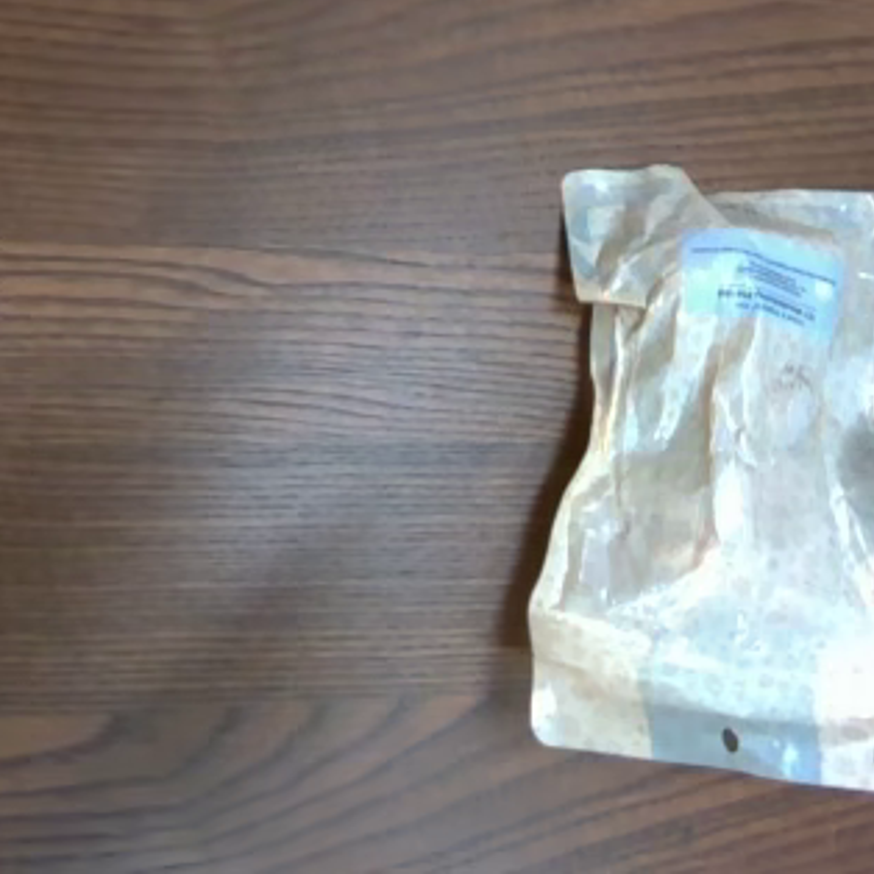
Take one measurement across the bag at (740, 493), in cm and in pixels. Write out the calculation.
Real span: about 21.6 cm
Endpoints: (719, 766), (764, 194)
Apparent span = sqrt((764 - 719)^2 + (766 - 194)^2) = 574 px
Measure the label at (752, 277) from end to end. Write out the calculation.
Real span: about 5.7 cm
Endpoints: (684, 264), (839, 295)
Apparent span = sqrt((839 - 684)^2 + (295 - 264)^2) = 158 px
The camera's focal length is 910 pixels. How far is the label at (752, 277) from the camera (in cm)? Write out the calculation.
Depth = focal length * real span / apparent span = 910 * 5.7 / 158 = 32.8 cm
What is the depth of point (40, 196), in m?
0.32
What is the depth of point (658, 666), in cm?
30.5
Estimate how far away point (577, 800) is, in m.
0.33
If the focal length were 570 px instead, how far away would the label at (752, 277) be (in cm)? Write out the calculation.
Depth = focal length * real span / apparent span = 570 * 5.7 / 158 = 20.6 cm
